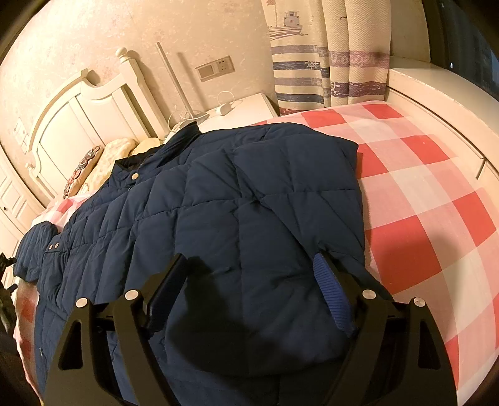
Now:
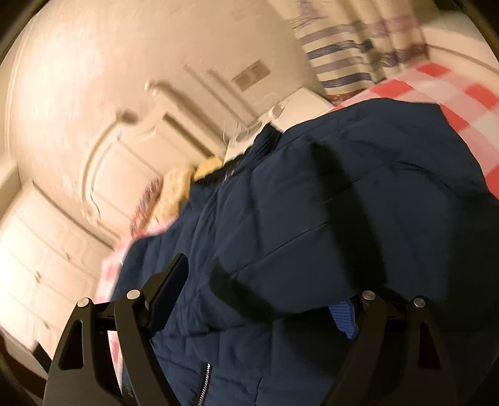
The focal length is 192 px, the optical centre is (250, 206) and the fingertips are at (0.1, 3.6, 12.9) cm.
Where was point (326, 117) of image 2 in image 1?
[239, 130]
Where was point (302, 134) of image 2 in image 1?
[209, 144]
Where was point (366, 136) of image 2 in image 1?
[243, 163]
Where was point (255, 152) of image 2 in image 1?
[167, 148]
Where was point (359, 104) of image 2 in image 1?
[276, 124]
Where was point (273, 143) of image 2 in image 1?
[186, 143]
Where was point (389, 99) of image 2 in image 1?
[305, 127]
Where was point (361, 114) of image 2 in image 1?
[266, 136]
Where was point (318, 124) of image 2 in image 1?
[228, 135]
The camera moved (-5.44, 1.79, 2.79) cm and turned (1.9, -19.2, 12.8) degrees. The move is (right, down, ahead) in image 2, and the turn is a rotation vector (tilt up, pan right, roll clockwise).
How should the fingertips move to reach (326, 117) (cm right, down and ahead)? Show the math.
Match in image 1: (239, 130)
Lens distortion: too large to triangulate
Estimated depth: about 21.3 cm
Right of the camera: about 9.6 cm
Down from the camera: about -11.2 cm
Offset = (right, down, depth) - fingertips = (9.6, -11.2, 21.3) - (0.1, 3.6, 12.9) = (9.5, -14.8, 8.4) cm
Between the fingers? no
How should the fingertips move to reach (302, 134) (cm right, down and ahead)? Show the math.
Match in image 1: (209, 144)
Lens distortion: too large to triangulate
Estimated depth: about 22.6 cm
Right of the camera: about 6.7 cm
Down from the camera: about -9.1 cm
Offset = (right, down, depth) - fingertips = (6.7, -9.1, 22.6) - (0.1, 3.6, 12.9) = (6.6, -12.7, 9.7) cm
Between the fingers? no
